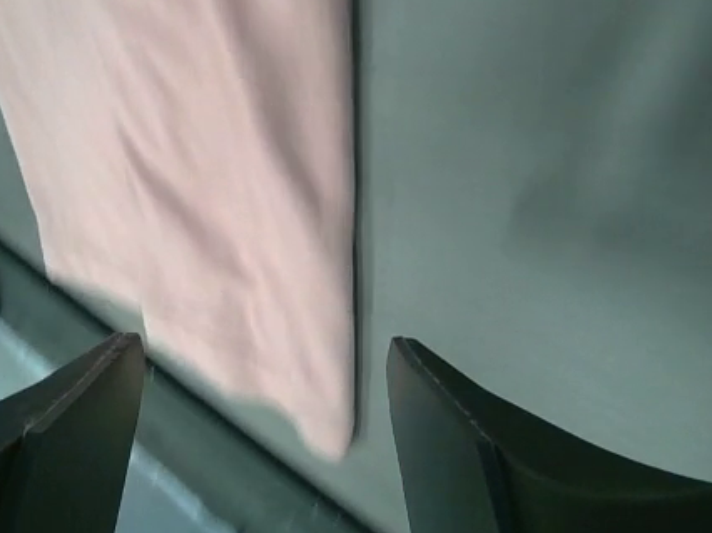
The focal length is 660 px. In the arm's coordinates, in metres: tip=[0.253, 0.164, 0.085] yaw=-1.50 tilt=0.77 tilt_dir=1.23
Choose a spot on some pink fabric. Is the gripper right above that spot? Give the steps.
Pink fabric: pixel (157, 7)
Where the gripper would land: (414, 235)
Offset right in the image: about -0.103 m
Offset up in the image: about 0.048 m
Image right, in the arm's axes = (cos(yaw), sin(yaw)) = (cos(-1.50), sin(-1.50)) = (0.071, -0.997)
Image up, in the arm's axes = (-sin(yaw), cos(yaw)) = (0.997, 0.071)
Move = offset right * image right + offset up * image up = -0.103 * (0.071, -0.997) + 0.048 * (0.997, 0.071) = (0.041, 0.106) m
Target = tip + move = (0.253, 0.164) + (0.041, 0.106) = (0.294, 0.270) m
Length of the move = sqrt(0.041^2 + 0.106^2) = 0.114 m
Lined up (within 0.02 m)? 0.114 >= 0.02, so no
